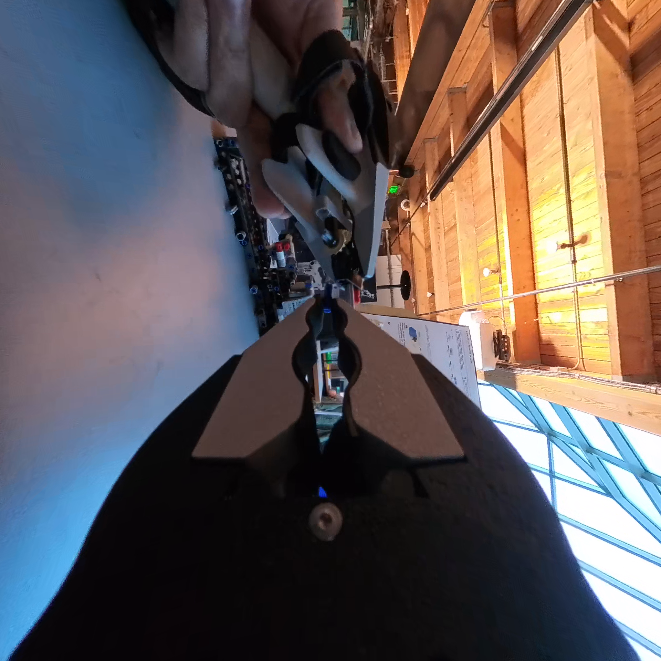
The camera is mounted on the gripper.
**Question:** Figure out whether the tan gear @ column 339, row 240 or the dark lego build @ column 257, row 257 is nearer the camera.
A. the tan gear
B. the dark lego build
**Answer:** A

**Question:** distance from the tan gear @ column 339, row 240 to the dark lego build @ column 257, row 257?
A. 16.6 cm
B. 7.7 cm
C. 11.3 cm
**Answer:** A

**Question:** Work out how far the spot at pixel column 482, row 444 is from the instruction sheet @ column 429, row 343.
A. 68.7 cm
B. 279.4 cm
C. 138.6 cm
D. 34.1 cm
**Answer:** A

